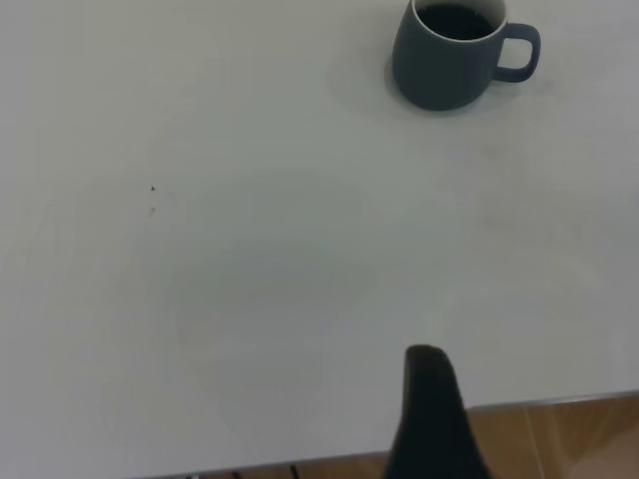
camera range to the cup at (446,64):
53.0 cm
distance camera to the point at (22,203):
53.5 cm
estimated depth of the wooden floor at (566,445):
120.1 cm
